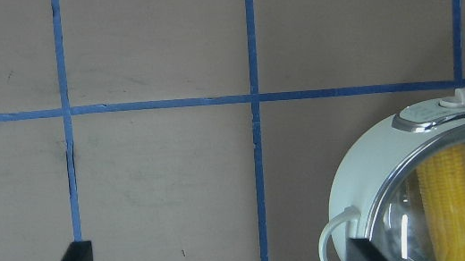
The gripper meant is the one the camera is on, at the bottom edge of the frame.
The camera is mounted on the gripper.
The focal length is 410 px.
**Question:** Is the corn still farther away than 100 millimetres along the line the tool tip is pointing?
(A) No
(B) Yes
**Answer:** B

**Question:** Would the gripper have to move left or right to meet the corn?
(A) right
(B) left
**Answer:** A

